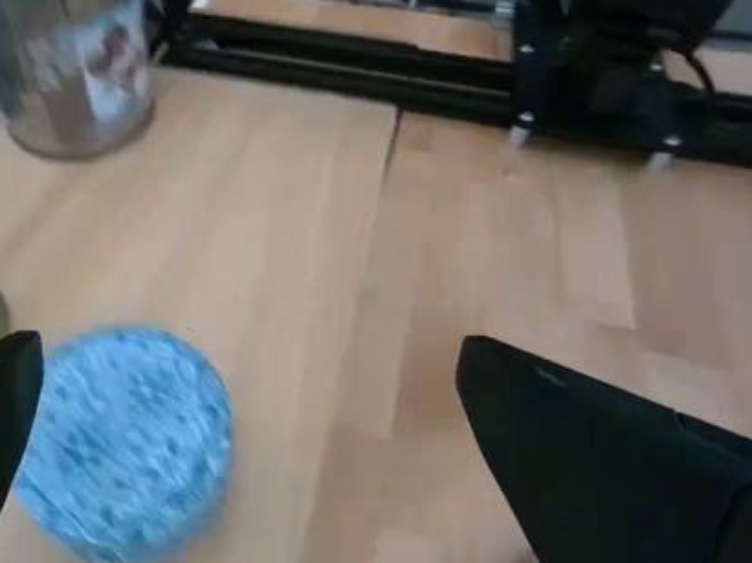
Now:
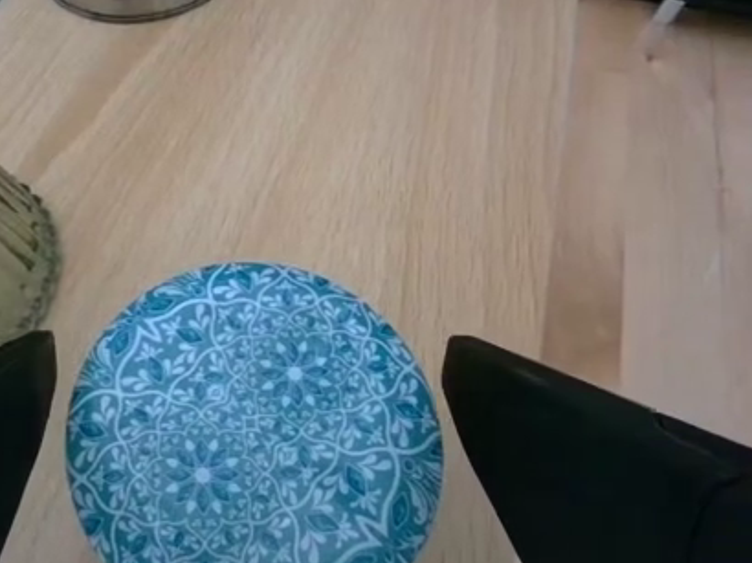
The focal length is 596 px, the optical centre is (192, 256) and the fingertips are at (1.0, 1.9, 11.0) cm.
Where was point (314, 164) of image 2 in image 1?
[197, 261]
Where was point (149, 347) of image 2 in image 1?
[60, 378]
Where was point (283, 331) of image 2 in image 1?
[143, 368]
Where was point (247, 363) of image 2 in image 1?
[119, 388]
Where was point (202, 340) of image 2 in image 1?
[93, 374]
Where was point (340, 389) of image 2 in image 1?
[172, 400]
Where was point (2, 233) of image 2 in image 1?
out of view
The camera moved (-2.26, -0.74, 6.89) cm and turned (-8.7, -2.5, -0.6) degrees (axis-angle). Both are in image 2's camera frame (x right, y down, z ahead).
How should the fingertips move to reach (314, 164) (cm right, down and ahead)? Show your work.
In image 1: (197, 261)
Lens distortion: small
Corrected for the turn = (197, 261) rotated by (8.7, 2.5, 0.6) degrees = (224, 170)
Shift in x = 224 - 314 = -90 px
Pixels from centre = 224 - 192 = 32 px
Depth = (focal length × move right - pixels from centre × move ahead) / shift = (596 × (-2.26) - 32 × 6.89) / (-90) = (-1346.96 - 220.48) / (-90) = -1567.44 / (-90) = 17.4 cm
Right of the camera = (x - centre x) × depth / focal length = (314 - 192) × 17.4 / 596 = 3.6 cm
Down from the camera = (y - centre y) × depth / focal length = (164 - 256) × 17.4 / 596 = -2.7 cm
Offset = (right, down, depth) - fingertips = (3.6, -2.7, 17.4) - (1.0, 1.9, 11.0) = (2.6, -4.6, 6.4) cm
Between the fingers? no
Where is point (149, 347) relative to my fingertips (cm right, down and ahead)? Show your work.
In image 1: (60, 378)
Lens distortion: small
Corrected for the turn = (60, 378) rotated by (8.7, 2.5, 0.6) degrees = (89, 284)
Shift in y = 284 - 347 = -63 px
Pixels from centre = 284 - 256 = 28 px
Depth = (focal length × move down - pixels from centre × move ahead) / shift = (596 × (-0.74) - 28 × 6.89) / (-63) = (-441.04 - 192.92) / (-63) = -633.96 / (-63) = 10.1 cm
Right of the camera = (x - centre x) × depth / focal length = (149 - 192) × 10.1 / 596 = -0.7 cm
Down from the camera = (y - centre y) × depth / focal length = (347 - 256) × 10.1 / 596 = 1.5 cm
Offset = (right, down, depth) - fingertips = (-0.7, 1.5, 10.1) - (1.0, 1.9, 11.0) = (-1.7, -0.4, -0.9) cm
Between the fingers? yes
